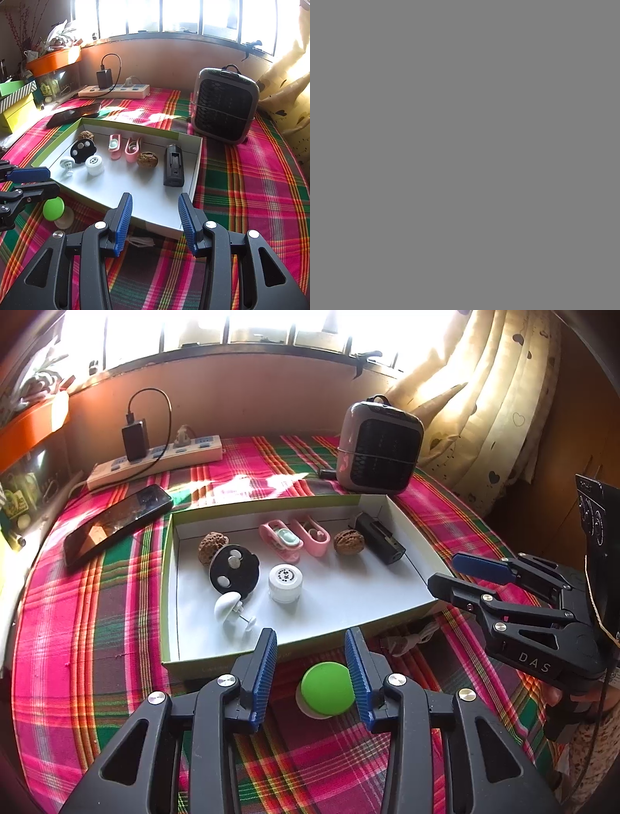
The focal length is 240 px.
1. Tell me the distance from the viewpoint to the grey heater at (378, 445). In cm, please. Reply in plain English.
The grey heater at (378, 445) sits about 27.1 centimeters away.
2. Could you work out the distance between the grey heater at (378, 445) and the charger at (135, 441) in cm? Reply in plain English.
~37.6 centimeters
3. Estimate how far from the lens point (315, 729) is. In cm, please. Reply in plain English.
13.3 centimeters from the camera.
4. Depth-wise, the white knob at (228, 611) or the black block at (380, 539): which comes first? Reply in plain English.
The white knob sits closer.
5. So how far is the white jar at (285, 582) from the phone at (117, 521) in cm? Reply in plain English.
I get 22.2 centimeters.
6. I'm trying to figure out if point (428, 437) or the charger at (135, 441) is closer to the camera. Which? Reply in plain English.
The charger at (135, 441).
7. Could you estimate how far point (346, 499) is from the camera in cm? Reply in plain English.
The depth is 25.4 centimeters.
